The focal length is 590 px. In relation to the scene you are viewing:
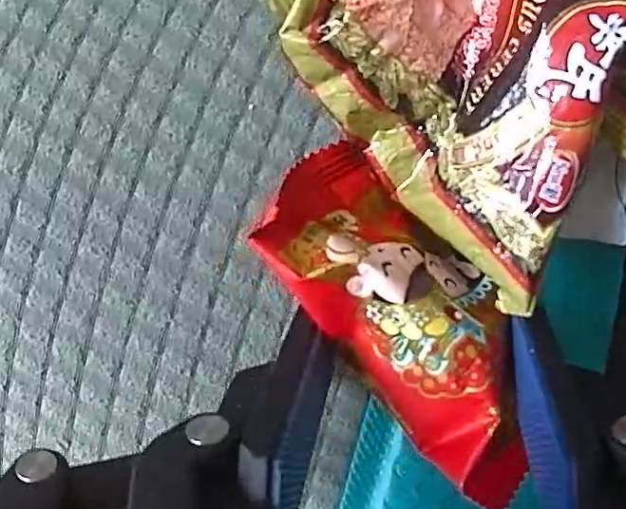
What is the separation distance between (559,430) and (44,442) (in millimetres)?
111

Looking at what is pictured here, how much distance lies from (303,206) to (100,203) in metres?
0.046

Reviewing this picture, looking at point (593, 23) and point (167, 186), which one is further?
point (167, 186)

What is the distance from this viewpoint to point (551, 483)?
81 millimetres

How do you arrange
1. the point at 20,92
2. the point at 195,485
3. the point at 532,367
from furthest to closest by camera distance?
the point at 20,92, the point at 532,367, the point at 195,485

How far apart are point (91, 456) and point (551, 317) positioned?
0.122 meters

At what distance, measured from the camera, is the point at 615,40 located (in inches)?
3.76

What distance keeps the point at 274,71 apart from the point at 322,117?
0.052 ft

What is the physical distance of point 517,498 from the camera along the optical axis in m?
0.145

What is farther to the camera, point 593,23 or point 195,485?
point 593,23

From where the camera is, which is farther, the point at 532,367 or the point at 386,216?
the point at 386,216

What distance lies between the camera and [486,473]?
0.353 feet

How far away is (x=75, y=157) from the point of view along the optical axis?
0.400 ft

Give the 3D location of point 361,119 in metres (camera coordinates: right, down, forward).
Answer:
(0.010, -0.028, 0.120)

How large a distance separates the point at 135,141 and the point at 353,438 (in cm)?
8.6

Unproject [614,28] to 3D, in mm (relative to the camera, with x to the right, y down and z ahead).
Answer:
(57, -43, 95)

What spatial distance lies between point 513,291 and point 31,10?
0.404 ft

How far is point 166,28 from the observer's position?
0.125 m

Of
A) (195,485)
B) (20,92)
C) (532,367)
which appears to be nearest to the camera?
(195,485)

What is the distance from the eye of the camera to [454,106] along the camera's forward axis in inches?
4.47

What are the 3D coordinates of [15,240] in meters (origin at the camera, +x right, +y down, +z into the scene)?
(-0.067, -0.001, 0.119)

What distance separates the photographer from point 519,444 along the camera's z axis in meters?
0.108

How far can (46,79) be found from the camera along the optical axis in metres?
0.119
